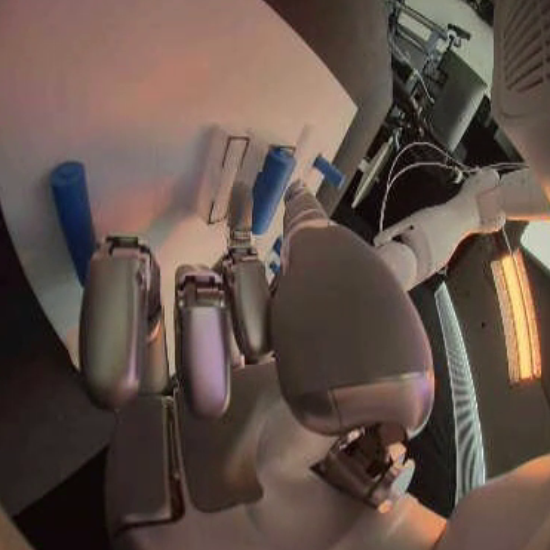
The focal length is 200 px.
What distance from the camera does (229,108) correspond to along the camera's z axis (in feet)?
0.33

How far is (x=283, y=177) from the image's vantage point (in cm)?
14.2

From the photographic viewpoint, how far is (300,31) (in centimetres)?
9.6

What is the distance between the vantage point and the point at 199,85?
0.253 ft

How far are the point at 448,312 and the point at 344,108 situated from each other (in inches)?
114.04

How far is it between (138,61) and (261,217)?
0.403 feet

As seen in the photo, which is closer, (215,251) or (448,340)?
(215,251)

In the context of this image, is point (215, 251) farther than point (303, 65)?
Yes

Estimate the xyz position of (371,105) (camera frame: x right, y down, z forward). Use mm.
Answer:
(205, -278, 325)

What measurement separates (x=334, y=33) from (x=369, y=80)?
184 millimetres

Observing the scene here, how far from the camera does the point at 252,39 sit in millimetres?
79

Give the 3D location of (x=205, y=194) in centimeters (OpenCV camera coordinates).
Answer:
(-5.0, -4.5, 13.2)

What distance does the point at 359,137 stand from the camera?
38.9 cm

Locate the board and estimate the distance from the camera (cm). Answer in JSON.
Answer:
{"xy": [147, 55], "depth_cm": 5.0}

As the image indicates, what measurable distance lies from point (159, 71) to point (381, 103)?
0.53m

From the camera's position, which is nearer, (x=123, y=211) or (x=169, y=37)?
(x=169, y=37)

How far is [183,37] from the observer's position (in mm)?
55

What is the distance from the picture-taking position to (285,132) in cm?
16.1
